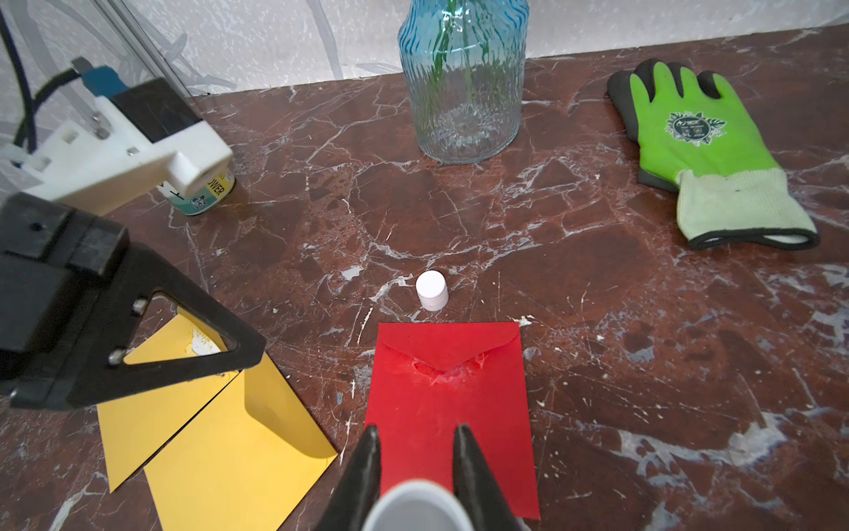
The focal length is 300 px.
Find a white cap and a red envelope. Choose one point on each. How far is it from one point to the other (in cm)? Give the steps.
White cap: pixel (431, 288), depth ≈ 23.4 cm
Red envelope: pixel (449, 371), depth ≈ 21.3 cm
Offset across the image ≈ 5.5 cm
Depth offset = 23.4 - 21.3 = 2.1 cm
Total distance = sqrt(offset across the image^2 + depth offset^2) = sqrt(5.5^2 + 2.1^2) = 5.9 cm
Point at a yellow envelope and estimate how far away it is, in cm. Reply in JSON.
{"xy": [237, 469], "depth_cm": 20.9}
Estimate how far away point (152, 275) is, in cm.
13.6
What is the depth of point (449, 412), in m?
0.20
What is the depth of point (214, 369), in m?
0.16
